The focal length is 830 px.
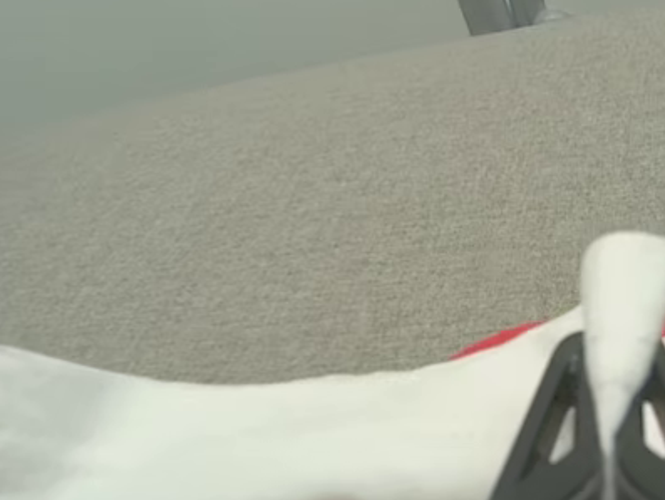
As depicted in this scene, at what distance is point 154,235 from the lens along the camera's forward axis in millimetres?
334

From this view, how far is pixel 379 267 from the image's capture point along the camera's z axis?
0.850 feet

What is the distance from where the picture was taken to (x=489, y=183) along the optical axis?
0.270m

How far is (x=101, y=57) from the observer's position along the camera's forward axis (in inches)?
31.68

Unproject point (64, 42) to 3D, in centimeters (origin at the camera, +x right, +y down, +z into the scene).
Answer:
(-22.0, -17.7, 80.6)

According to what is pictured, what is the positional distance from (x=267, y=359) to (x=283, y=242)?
56 mm

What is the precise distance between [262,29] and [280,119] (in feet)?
1.237

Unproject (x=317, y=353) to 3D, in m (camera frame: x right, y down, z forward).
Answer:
(-0.003, 0.029, 0.240)

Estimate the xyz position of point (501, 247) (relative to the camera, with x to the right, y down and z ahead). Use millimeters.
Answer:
(49, -1, 241)

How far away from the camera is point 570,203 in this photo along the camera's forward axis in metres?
0.243

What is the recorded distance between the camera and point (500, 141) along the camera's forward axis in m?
0.288

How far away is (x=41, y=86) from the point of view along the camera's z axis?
85.0 centimetres

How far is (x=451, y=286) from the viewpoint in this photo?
238mm

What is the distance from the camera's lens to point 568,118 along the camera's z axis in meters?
0.281
